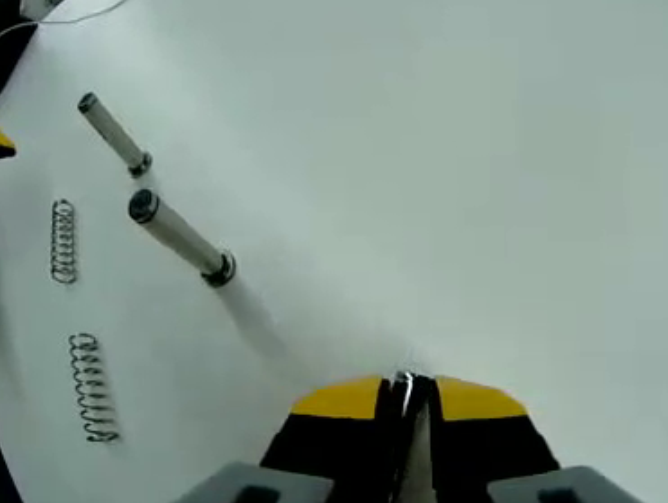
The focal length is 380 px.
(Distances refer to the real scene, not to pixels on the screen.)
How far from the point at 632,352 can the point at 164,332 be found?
7.66 inches

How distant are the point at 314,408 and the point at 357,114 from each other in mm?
143

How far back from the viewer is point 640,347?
0.358ft

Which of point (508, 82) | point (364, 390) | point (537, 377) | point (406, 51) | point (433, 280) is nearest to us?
point (364, 390)

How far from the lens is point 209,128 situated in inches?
7.89

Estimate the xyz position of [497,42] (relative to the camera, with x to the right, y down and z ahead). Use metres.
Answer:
(0.094, -0.124, 0.184)

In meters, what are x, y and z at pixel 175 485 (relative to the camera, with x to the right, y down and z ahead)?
(-0.072, 0.101, 0.130)

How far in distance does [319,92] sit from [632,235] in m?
0.173

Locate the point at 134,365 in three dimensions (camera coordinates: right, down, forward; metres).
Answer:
(-0.095, 0.054, 0.155)

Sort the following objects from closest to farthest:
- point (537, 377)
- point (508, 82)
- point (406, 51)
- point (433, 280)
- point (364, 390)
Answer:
point (364, 390), point (537, 377), point (433, 280), point (508, 82), point (406, 51)

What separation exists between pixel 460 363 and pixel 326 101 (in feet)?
0.470

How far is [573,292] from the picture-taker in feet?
0.411

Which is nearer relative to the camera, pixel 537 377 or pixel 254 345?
pixel 537 377

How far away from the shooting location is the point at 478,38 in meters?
0.189

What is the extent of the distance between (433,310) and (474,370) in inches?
1.07

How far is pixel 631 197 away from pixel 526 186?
0.053 meters

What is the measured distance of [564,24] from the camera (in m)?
0.182

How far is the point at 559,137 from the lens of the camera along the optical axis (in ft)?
0.497

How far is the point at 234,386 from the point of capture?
142mm

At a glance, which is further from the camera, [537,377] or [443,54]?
[443,54]

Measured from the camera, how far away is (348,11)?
22.2 centimetres

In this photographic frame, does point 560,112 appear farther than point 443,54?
No

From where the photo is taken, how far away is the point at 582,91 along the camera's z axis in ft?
0.521
